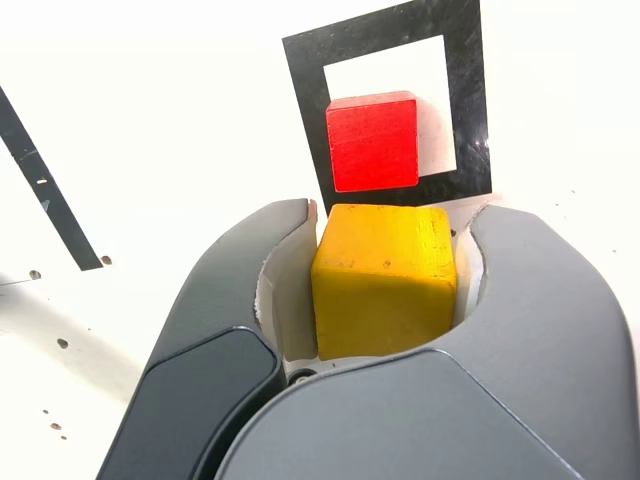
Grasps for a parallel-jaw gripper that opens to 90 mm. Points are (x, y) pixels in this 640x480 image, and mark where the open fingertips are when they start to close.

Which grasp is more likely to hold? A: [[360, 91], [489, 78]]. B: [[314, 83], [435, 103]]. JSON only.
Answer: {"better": "B", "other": "finger_hits_object"}

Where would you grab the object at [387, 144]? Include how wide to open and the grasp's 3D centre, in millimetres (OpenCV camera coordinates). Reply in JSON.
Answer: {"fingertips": [[315, 141], [433, 128]], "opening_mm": 63, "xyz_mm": [30, -56, 208]}

